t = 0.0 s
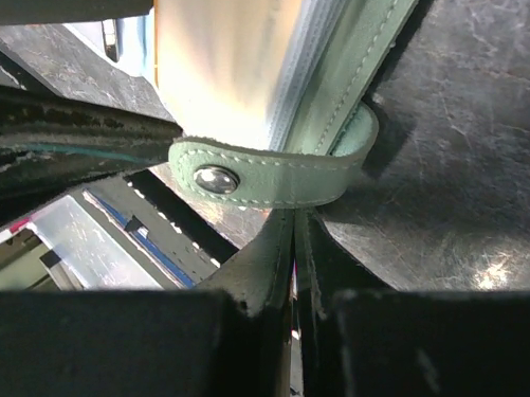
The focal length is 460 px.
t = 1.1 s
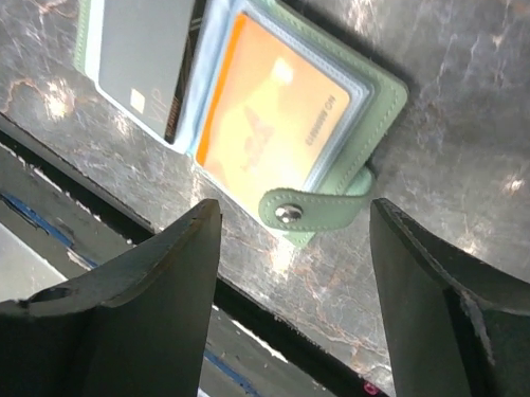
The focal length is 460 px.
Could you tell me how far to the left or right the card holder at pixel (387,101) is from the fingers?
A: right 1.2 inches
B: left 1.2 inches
A
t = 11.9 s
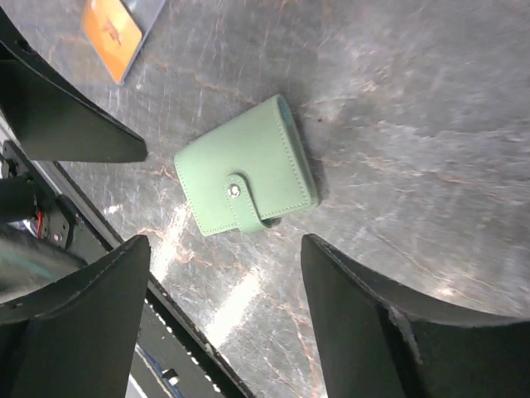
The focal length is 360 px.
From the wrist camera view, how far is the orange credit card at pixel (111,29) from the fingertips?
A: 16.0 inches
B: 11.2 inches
B
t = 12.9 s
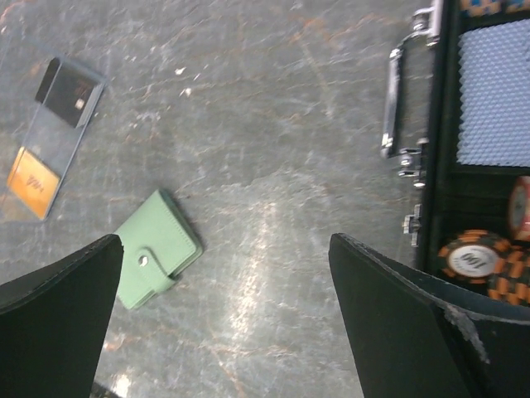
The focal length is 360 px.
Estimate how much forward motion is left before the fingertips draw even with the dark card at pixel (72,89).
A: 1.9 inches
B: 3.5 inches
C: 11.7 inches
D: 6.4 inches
C
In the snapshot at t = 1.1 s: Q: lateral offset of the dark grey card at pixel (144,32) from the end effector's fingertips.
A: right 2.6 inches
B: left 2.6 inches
B
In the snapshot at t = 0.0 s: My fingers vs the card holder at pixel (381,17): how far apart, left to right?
right 0.6 inches
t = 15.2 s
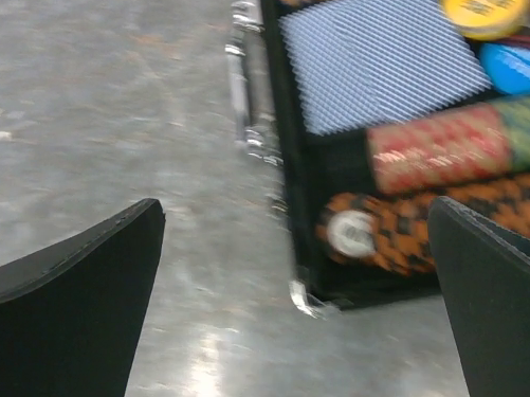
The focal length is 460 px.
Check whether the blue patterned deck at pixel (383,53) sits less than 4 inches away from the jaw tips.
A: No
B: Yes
A
